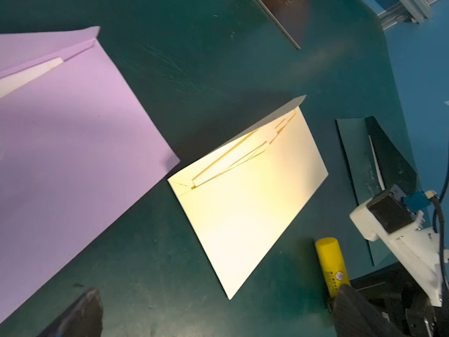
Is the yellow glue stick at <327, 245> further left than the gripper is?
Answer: no
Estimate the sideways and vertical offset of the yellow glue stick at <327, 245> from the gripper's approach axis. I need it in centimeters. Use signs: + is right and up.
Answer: 12.2, -13.5
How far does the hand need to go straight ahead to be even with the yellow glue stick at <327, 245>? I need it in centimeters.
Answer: 14.3
